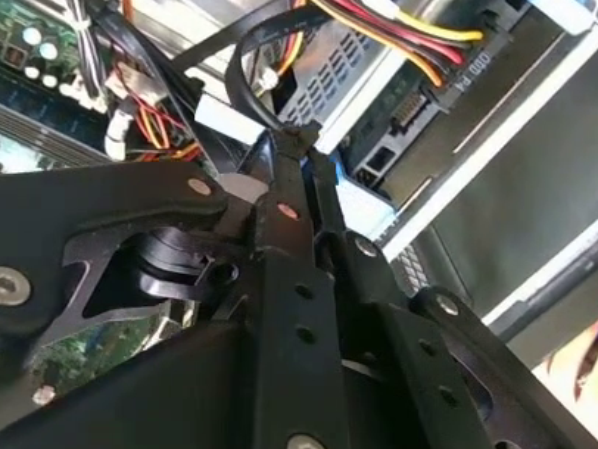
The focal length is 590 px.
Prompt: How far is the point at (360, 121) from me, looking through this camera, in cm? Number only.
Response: 18.2

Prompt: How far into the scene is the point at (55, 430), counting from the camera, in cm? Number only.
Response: 5.9

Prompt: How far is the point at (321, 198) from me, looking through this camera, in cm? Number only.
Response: 14.2

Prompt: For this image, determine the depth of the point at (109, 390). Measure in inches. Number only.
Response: 2.6

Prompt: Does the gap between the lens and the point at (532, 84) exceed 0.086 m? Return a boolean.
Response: true

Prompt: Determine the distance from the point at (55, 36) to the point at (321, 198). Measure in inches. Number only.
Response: 7.7

